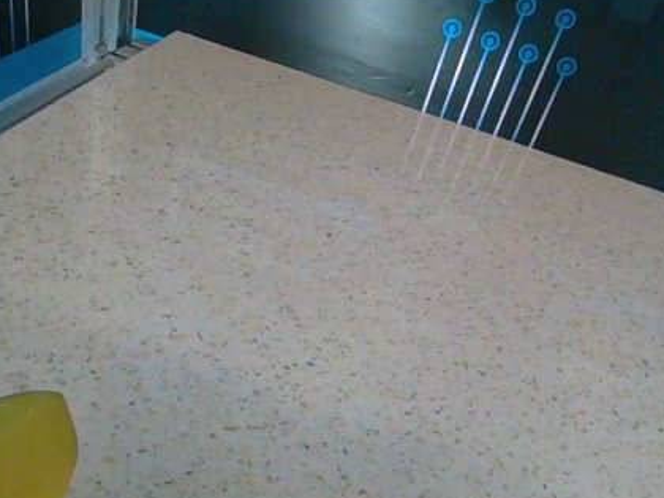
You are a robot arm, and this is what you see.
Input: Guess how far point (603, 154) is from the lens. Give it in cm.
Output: 57.8 centimetres
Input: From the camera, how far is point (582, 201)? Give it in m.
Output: 0.524 metres
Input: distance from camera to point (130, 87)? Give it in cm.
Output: 49.3 centimetres
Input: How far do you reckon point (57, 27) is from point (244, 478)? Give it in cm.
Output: 46.9 centimetres
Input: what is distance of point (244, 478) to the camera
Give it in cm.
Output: 25.8 centimetres
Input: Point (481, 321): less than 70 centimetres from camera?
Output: Yes
